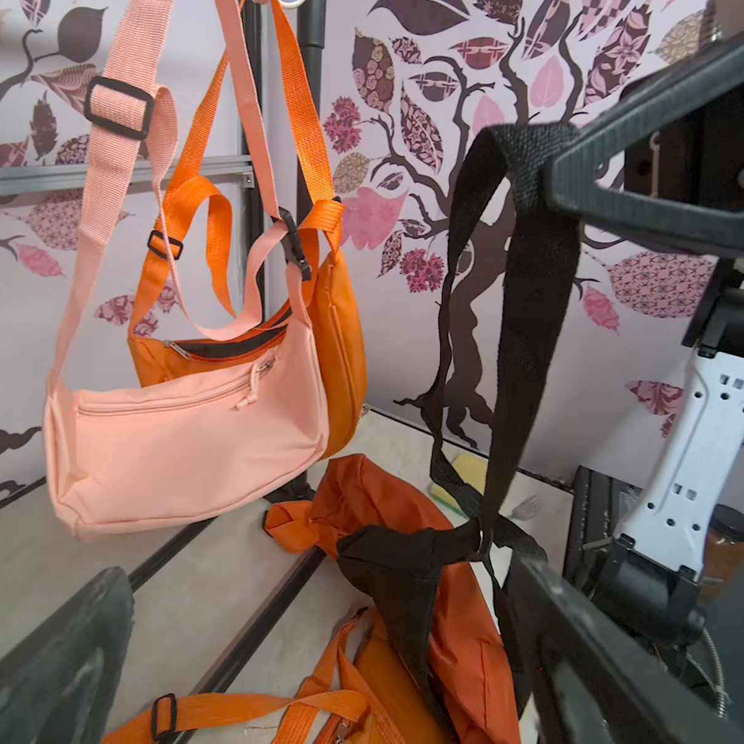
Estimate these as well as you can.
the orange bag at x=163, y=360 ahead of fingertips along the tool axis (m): 0.33
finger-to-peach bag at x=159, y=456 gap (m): 0.30
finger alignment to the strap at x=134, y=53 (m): left: 0.12, up: 0.13
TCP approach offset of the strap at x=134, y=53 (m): 0.27
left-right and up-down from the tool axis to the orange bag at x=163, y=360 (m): left: 0.16, down: 0.11
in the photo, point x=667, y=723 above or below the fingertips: below
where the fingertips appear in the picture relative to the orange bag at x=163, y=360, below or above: below
